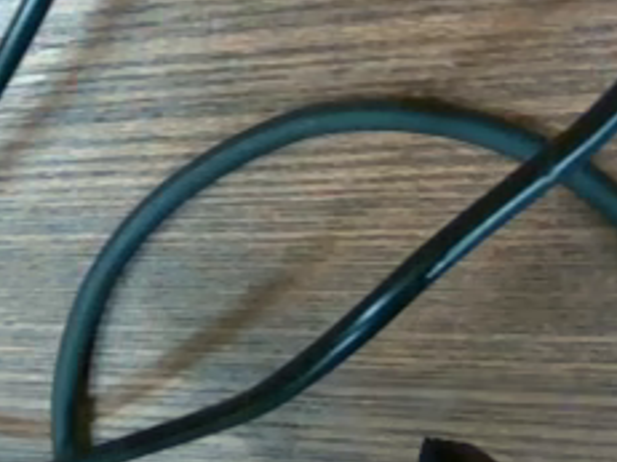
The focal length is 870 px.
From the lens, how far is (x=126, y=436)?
0.134 metres

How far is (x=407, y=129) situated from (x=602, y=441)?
0.163ft

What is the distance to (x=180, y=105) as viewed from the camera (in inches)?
4.61

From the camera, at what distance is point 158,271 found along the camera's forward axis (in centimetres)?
12.6

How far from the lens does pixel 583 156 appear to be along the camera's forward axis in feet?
0.360

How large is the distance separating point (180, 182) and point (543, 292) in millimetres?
49

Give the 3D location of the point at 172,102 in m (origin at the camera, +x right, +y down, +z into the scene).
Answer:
(-0.019, -0.018, 0.117)

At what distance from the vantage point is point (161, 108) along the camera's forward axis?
0.386 ft

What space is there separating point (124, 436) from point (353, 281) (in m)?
0.044

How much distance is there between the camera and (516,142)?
0.112 metres

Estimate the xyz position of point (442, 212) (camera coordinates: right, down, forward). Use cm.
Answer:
(1.7, -0.3, 11.7)

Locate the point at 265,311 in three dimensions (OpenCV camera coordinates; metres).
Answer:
(-0.007, 0.011, 0.126)

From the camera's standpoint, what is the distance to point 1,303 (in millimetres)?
132

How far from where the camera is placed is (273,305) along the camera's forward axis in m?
0.125

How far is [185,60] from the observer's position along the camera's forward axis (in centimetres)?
11.5

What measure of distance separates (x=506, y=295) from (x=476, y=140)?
0.071 feet

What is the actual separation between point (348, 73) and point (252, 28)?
1.4 centimetres
